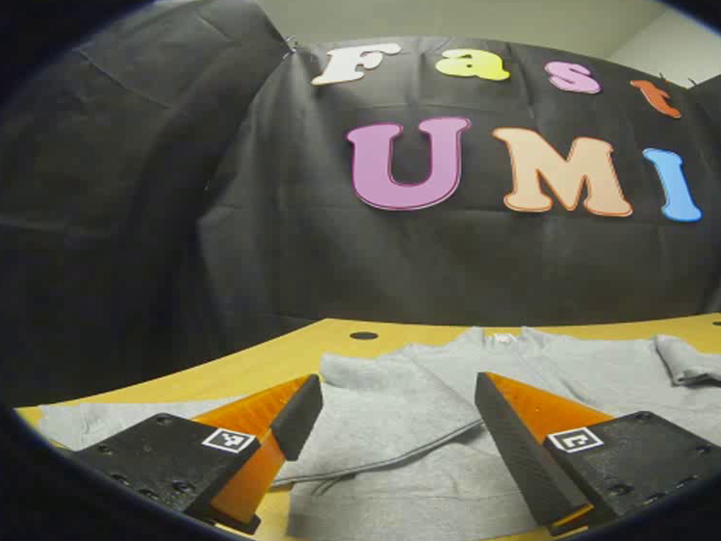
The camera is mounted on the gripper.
(1) checking depth order, the spot at pixel <309, 228> or the spot at pixel <409, 495> nearer the camera?
A: the spot at pixel <309, 228> B: the spot at pixel <409, 495>
Solution: B
(2) Estimate how far from the lens the spot at pixel <654, 310> is.
A: 106.5 cm B: 10.7 cm C: 23.0 cm D: 49.5 cm
Solution: D
(3) How far does the spot at pixel <518, 275> lie from the point of view of this shot?
A: 62.8 cm B: 118.6 cm
Solution: A
(4) Guess how far the spot at pixel <486, 241> is from the lens.
A: 28.9 cm B: 63.5 cm
Solution: B
(5) Along the viewing direction, how far away is the spot at pixel <537, 312>?
A: 107.4 cm B: 62.5 cm
Solution: B
(6) Work out how far the spot at pixel <335, 217> is from the camera's viewpoint.
A: 70.3 cm B: 37.5 cm C: 131.9 cm
Solution: A
(7) Taking depth into account, what's the distance between the spot at pixel <518, 275> and the spot at pixel <309, 228>?
A: 50.3 cm B: 76.2 cm
Solution: A
